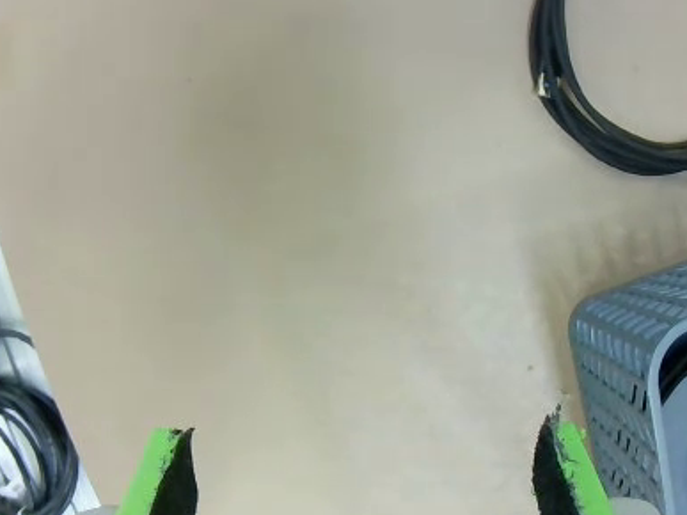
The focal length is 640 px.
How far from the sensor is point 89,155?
0.347 metres

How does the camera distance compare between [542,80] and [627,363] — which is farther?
[542,80]

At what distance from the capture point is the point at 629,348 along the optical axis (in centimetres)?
25.8

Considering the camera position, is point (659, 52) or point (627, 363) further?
point (659, 52)

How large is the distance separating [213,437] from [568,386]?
212 millimetres

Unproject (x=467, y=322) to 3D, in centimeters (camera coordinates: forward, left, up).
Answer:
(35.6, -7.0, -3.7)

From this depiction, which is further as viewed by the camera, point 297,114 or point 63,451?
point 63,451

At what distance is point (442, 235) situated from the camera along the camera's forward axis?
1.153ft

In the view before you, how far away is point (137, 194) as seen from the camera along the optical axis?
349mm

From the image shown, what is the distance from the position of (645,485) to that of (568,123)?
0.197m

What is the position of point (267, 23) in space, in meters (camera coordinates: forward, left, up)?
(0.340, 0.043, 0.130)

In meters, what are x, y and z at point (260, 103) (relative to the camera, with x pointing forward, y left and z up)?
(0.344, 0.046, 0.084)

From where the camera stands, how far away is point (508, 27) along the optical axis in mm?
341

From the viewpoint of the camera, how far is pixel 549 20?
0.329 metres

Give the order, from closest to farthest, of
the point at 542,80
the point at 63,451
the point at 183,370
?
the point at 542,80
the point at 183,370
the point at 63,451

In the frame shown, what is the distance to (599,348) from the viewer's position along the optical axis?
1.000ft

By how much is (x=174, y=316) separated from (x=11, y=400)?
249 millimetres

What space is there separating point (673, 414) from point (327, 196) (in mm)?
254

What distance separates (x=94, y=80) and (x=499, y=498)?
346mm

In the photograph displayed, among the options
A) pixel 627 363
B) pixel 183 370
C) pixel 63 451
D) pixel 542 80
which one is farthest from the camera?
pixel 63 451

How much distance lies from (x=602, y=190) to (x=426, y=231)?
107 mm

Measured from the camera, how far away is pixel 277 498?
365 mm

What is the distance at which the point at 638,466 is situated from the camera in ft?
0.879
